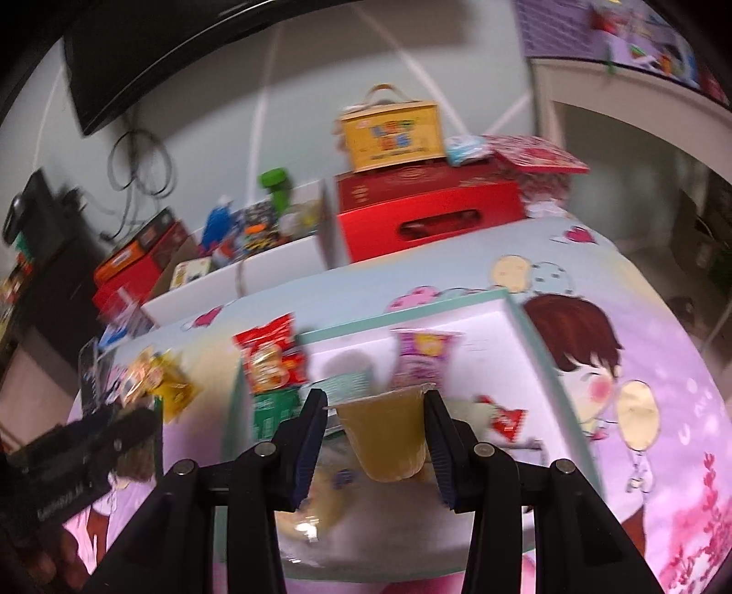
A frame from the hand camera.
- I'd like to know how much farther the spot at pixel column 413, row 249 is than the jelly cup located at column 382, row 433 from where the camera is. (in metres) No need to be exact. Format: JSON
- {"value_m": 0.29}
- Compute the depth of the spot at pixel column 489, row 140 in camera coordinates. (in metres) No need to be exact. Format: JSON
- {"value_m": 0.49}
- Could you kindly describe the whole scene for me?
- A black gripper is holding a small translucent cup with yellowish contents above a white tray with a green rim, which holds several packaged items. The tray sits on a table with a colourful cartoon cover. Boxes and other items stand along the wall behind it, below a dark screen.
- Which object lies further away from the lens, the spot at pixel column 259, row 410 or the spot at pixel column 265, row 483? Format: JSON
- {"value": "spot at pixel column 259, row 410"}
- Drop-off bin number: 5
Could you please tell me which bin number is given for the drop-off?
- The drop-off bin number is 5.
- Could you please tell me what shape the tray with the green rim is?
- Rectangular with rounded corners
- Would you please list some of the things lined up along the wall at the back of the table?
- Red boxes, a yellow case, an open white box
